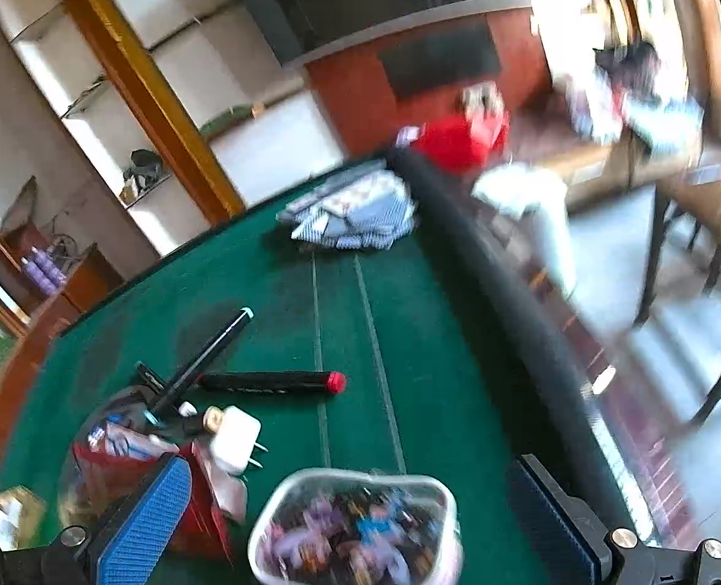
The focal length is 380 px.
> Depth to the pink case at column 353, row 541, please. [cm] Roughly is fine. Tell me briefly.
It's about 14 centimeters away.
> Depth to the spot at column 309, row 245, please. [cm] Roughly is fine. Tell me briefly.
It's about 43 centimeters away.
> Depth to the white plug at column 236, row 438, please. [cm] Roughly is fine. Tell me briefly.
It's about 21 centimeters away.
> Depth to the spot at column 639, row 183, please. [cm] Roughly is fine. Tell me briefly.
It's about 132 centimeters away.
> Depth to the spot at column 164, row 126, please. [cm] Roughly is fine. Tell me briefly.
It's about 125 centimeters away.
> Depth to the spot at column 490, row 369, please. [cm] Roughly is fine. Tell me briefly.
It's about 22 centimeters away.
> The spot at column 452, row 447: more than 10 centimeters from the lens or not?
Yes
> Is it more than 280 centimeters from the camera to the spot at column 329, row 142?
No
